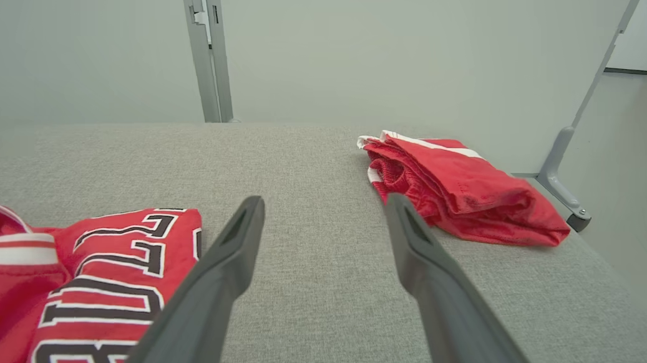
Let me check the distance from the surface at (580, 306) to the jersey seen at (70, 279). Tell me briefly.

roughly 351 millimeters

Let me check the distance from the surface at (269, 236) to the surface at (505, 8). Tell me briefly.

roughly 769 millimeters

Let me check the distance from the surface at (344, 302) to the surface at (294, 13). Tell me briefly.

roughly 617 millimeters

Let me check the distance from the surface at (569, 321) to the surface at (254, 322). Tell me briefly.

roughly 227 millimeters

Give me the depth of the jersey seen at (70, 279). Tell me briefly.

168 millimeters from the camera.

